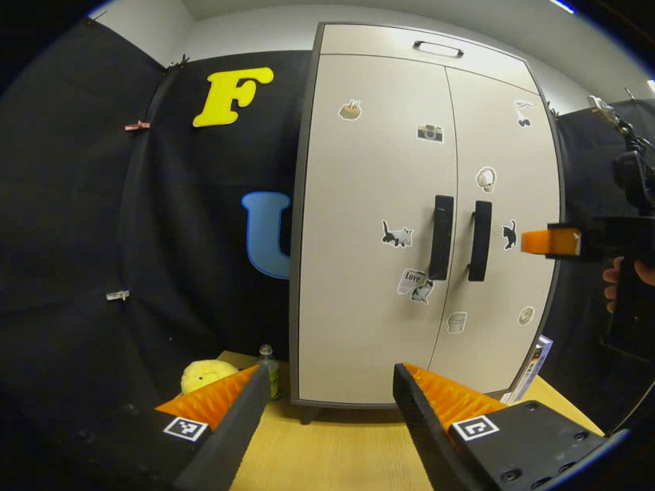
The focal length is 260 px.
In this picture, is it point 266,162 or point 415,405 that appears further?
point 266,162

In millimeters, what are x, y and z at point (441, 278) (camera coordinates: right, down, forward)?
(178, 59, 370)

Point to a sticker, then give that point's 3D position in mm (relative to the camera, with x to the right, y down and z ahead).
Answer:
(410, 281), at (139, 67, 408)

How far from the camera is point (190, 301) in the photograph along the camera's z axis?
833 millimetres

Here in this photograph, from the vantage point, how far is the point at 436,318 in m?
0.415

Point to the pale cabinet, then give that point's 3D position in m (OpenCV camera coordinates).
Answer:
(377, 221), at (0.080, -0.043, 0.399)

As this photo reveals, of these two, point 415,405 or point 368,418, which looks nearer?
point 415,405

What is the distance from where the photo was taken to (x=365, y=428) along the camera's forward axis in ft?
1.598

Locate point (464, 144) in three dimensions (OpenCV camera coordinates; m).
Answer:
(0.244, -0.206, 0.378)

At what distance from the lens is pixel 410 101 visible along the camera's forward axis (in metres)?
0.376

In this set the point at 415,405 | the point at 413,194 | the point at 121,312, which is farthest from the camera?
the point at 121,312

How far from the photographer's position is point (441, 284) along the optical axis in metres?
0.406

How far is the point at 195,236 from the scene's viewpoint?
2.654 ft

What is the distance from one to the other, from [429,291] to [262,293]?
23.03 inches

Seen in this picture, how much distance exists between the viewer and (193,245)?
0.812 meters

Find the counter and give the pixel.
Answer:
(330, 461)

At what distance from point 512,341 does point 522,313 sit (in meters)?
0.070

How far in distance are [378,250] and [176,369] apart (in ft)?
3.362

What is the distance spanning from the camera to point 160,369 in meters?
0.797

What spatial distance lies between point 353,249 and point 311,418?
50.6 cm
